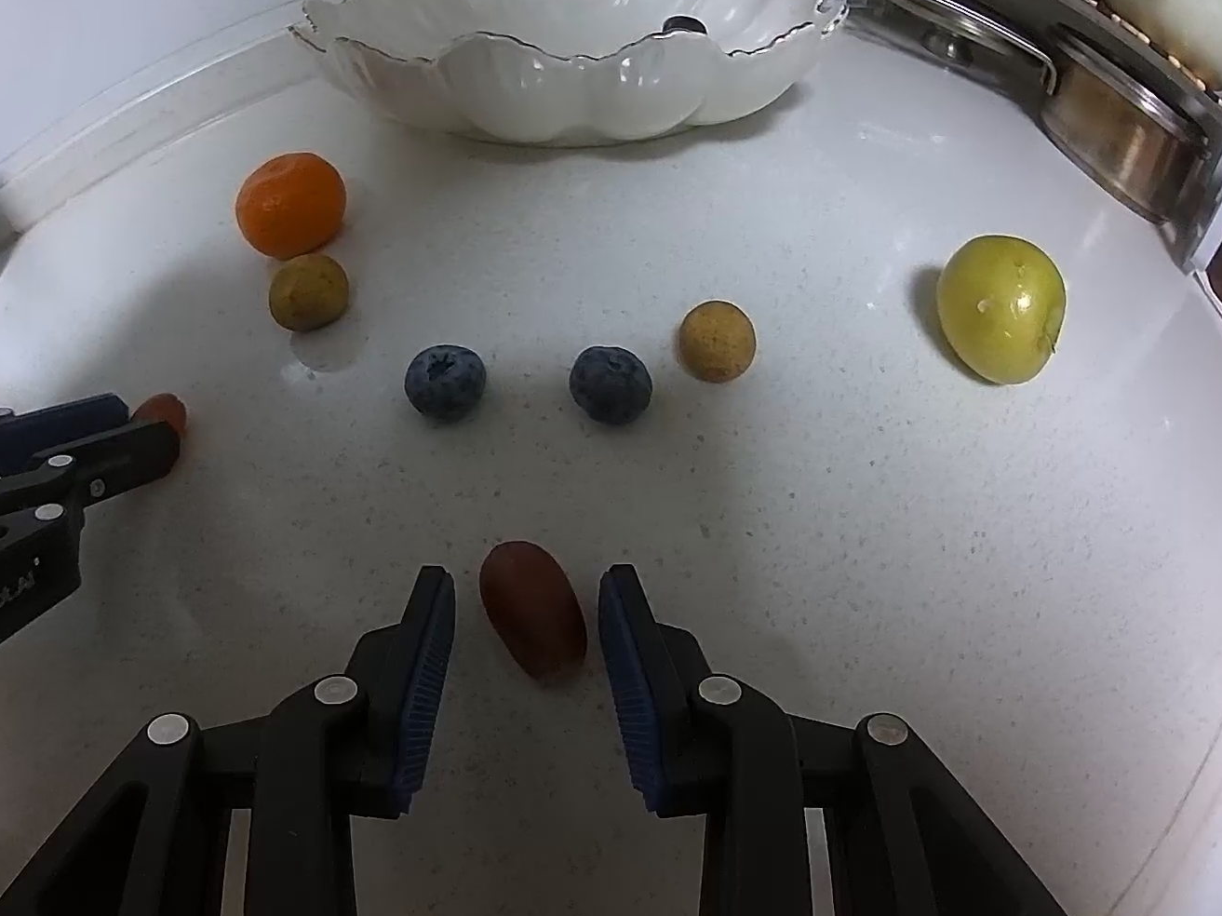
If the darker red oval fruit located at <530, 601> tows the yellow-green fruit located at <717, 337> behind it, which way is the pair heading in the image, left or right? left
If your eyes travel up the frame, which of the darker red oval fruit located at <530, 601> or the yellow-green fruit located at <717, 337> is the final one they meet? the yellow-green fruit
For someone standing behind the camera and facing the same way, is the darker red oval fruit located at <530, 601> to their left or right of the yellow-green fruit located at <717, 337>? left
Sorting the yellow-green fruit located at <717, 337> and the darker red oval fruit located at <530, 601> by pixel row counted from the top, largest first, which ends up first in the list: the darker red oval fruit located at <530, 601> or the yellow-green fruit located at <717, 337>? the darker red oval fruit
